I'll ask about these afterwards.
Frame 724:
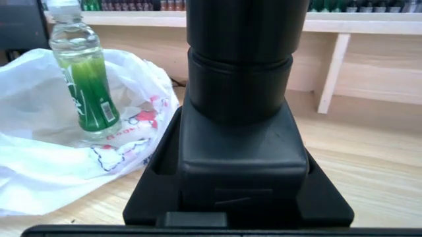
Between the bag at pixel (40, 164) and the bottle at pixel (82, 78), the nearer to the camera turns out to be the bag.
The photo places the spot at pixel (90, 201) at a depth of 27 cm.
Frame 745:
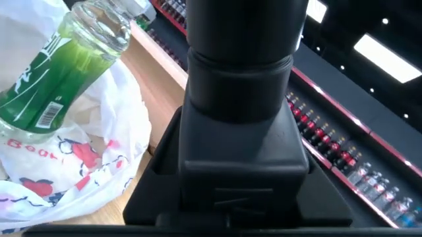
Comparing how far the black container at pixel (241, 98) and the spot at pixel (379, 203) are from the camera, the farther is the spot at pixel (379, 203).
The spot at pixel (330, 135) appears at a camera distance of 173 cm.
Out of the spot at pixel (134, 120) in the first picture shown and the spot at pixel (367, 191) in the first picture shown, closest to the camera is the spot at pixel (367, 191) in the first picture shown.
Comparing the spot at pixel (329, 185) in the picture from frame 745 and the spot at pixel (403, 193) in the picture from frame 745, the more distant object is the spot at pixel (403, 193) in the picture from frame 745.
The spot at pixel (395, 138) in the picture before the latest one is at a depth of 36 cm.
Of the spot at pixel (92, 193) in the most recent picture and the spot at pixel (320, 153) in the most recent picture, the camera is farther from the spot at pixel (320, 153) in the most recent picture.
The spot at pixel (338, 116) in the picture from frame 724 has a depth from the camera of 42 cm.
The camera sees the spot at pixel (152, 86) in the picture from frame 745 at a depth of 54 cm.
